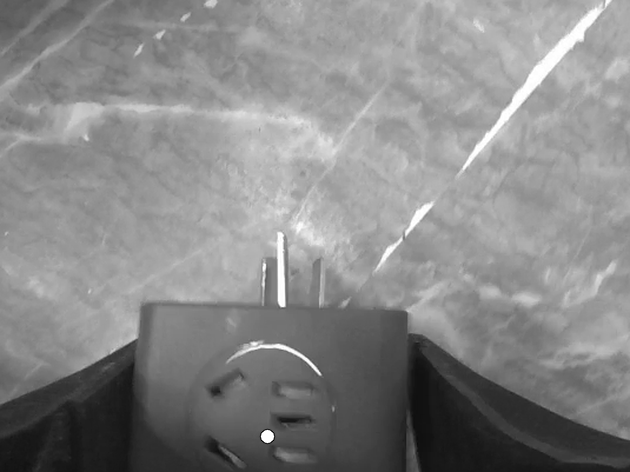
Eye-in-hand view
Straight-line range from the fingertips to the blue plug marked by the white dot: 4.8 cm.
